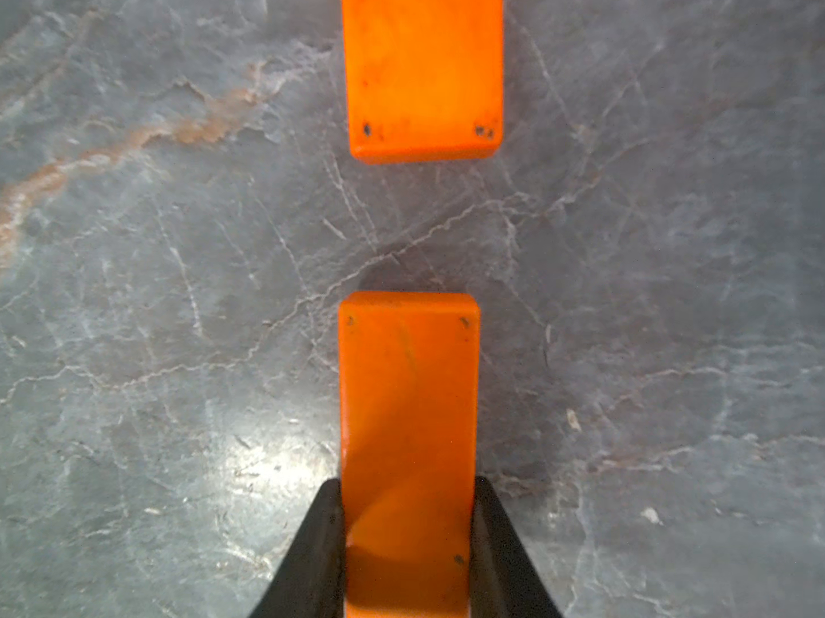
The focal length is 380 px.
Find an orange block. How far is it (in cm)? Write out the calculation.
Location: (420, 10)
Edges: (345, 61), (502, 59)
Size in the image = √((502 - 345)² + (61 - 59)²) = 157 px
Physical size ≈ 2.9 cm
Depth = focal length · physical size / size in the image = 380 · 2.9 / 157 = 7.0 cm
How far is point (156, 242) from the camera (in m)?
0.100
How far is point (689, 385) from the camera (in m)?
0.093
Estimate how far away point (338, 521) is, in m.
0.081
